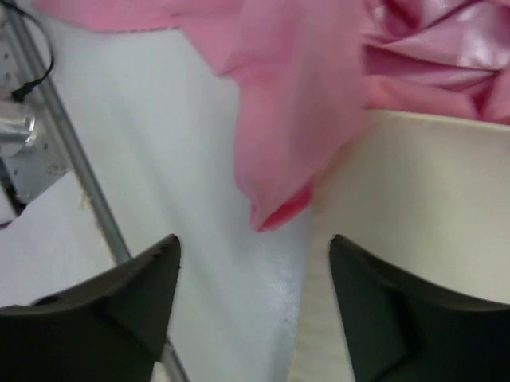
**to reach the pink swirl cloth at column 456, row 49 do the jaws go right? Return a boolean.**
true

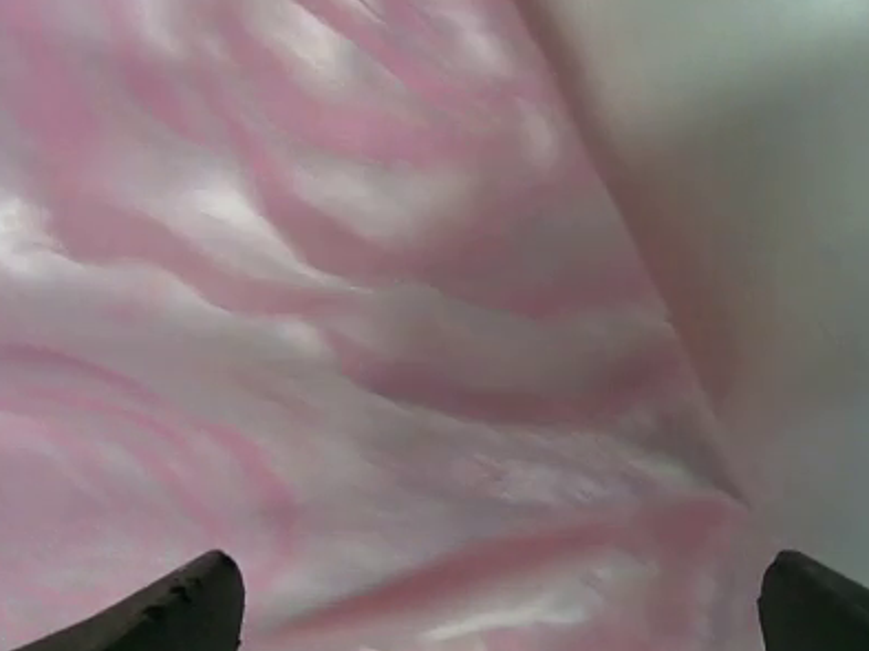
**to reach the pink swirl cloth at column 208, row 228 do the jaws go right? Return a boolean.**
false

